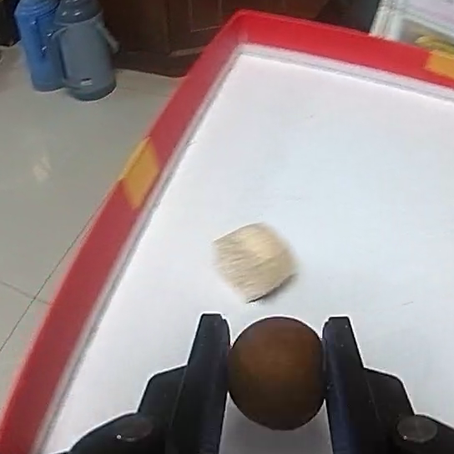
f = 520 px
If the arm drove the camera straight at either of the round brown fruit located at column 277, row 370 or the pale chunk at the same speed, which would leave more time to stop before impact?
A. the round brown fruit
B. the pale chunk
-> B.
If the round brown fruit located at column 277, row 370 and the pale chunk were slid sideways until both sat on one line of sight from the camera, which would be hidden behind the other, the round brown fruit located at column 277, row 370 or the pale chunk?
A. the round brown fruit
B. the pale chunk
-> B.
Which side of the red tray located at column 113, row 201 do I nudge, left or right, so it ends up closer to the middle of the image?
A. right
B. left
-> B.
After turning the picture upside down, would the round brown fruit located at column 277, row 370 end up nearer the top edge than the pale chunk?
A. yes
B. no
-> A.
